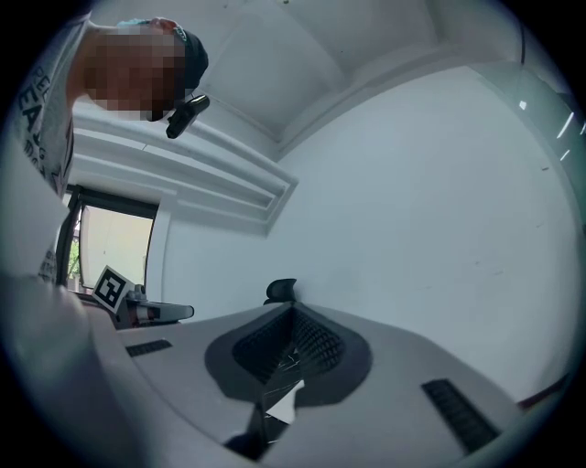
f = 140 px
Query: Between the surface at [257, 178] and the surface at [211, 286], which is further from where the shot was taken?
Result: The surface at [257, 178]
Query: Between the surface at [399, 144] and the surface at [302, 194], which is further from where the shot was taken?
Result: The surface at [302, 194]
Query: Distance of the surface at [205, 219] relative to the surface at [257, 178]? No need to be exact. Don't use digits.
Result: Six hundred two millimetres
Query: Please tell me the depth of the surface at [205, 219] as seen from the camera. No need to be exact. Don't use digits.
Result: One thousand ninety millimetres
